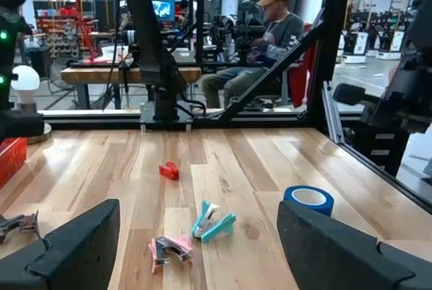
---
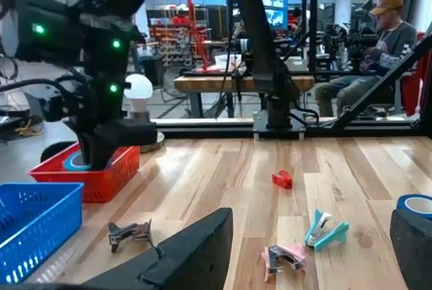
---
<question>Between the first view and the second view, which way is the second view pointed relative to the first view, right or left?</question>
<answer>left</answer>
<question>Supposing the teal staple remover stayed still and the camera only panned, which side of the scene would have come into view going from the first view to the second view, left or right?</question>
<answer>left</answer>
